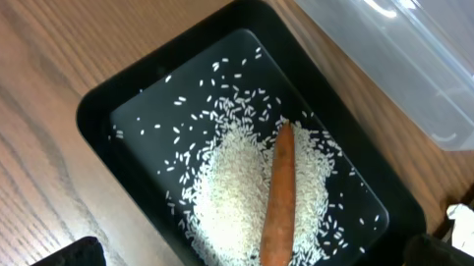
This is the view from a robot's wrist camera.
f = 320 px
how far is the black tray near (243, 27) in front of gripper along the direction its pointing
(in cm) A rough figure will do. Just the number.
25

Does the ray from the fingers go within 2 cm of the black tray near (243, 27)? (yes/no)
No

